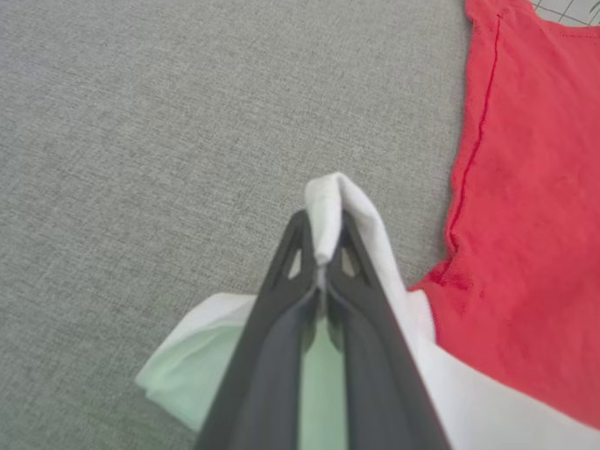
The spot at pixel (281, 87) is 0 centimeters above the work surface.
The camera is 14 centimeters above the work surface.
